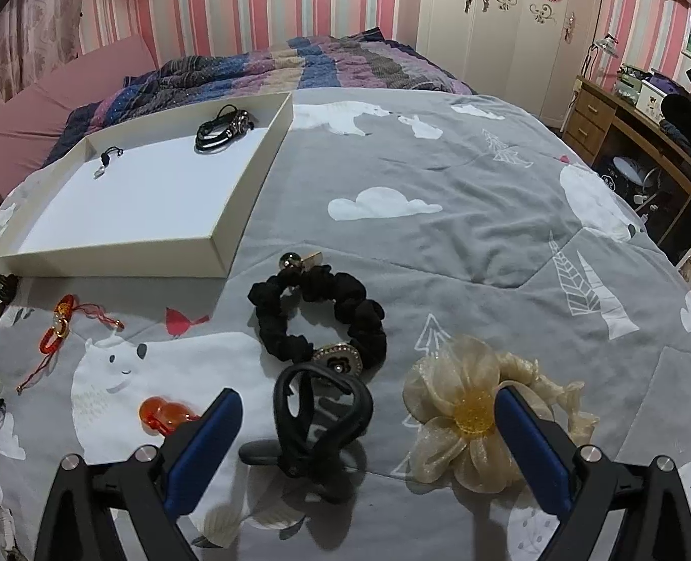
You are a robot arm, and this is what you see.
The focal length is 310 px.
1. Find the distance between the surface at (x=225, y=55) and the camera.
202 centimetres.
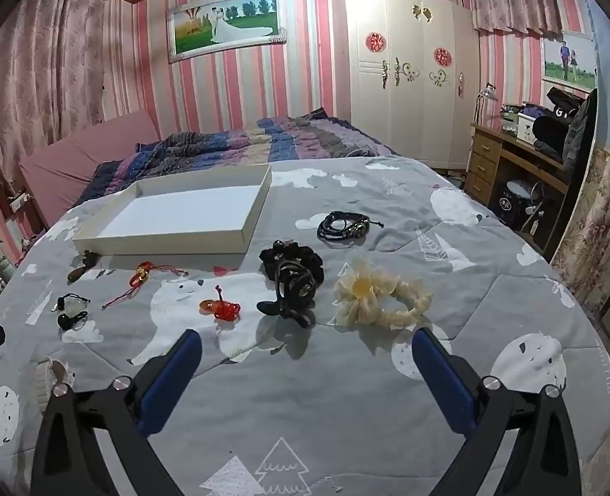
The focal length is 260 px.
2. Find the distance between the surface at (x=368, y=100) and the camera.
209 centimetres.
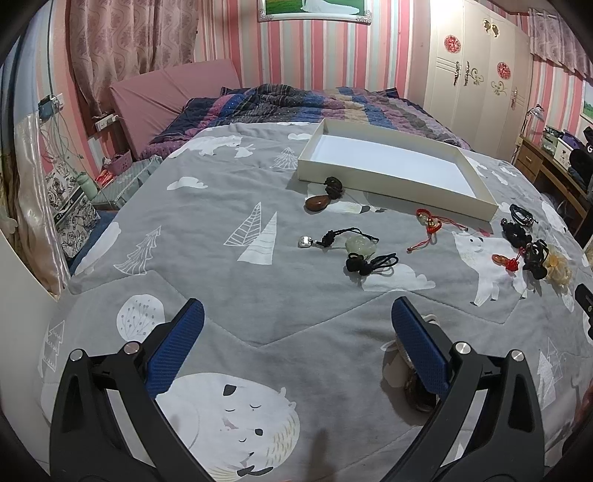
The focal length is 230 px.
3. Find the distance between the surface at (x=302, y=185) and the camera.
33 centimetres.
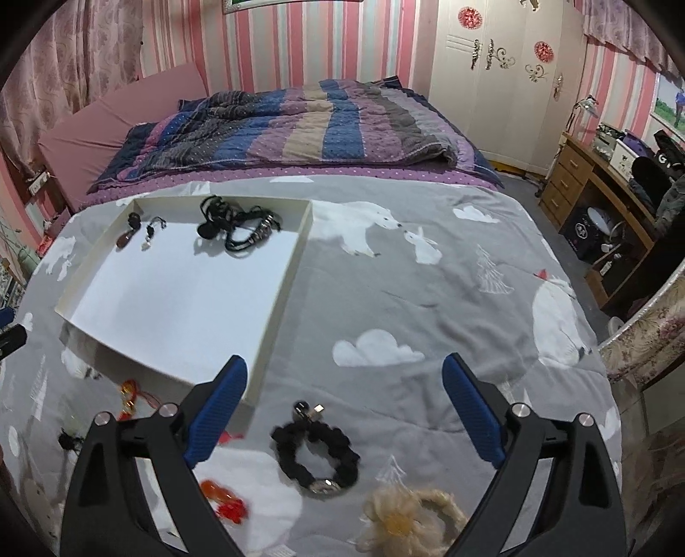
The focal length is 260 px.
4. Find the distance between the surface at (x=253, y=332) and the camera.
24 centimetres.
